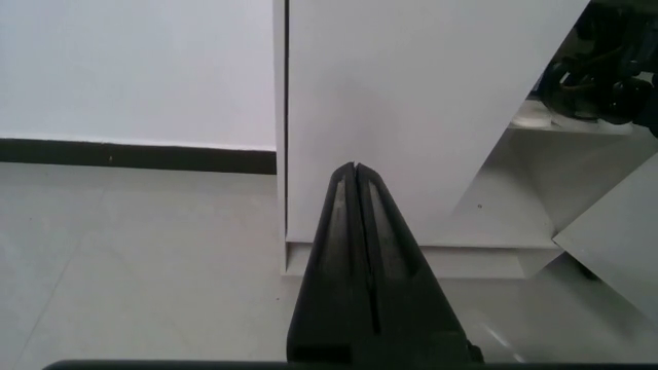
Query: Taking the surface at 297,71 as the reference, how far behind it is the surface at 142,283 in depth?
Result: Looks like 29.8 cm.
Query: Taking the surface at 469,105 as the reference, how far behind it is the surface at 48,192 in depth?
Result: Looks like 34.6 cm.
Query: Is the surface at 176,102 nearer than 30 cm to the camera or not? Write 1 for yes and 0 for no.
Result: 0
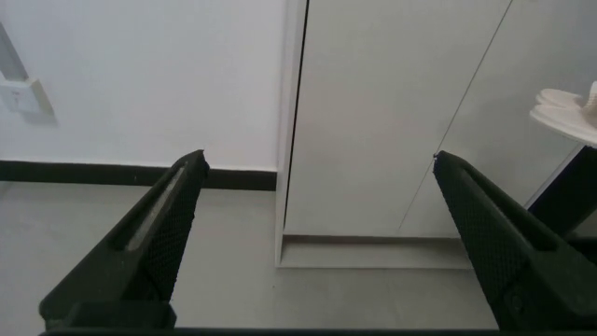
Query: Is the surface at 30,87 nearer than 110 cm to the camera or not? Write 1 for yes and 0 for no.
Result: 1
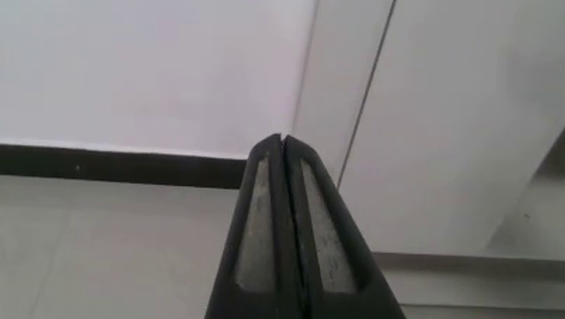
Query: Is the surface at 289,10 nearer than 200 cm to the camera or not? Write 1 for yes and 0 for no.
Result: 1
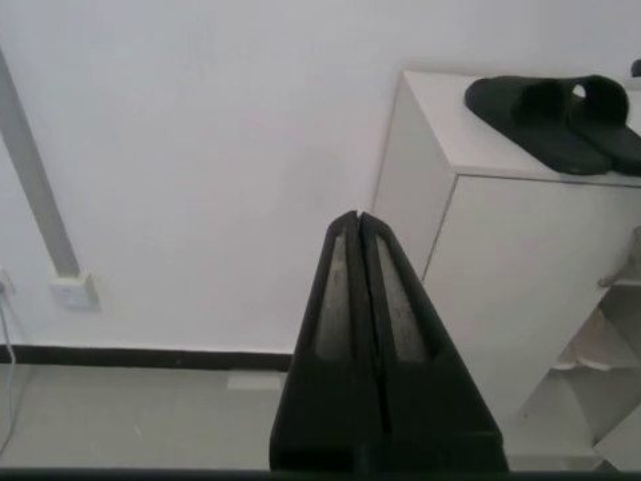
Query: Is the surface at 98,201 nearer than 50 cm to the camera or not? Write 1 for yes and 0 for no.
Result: 0
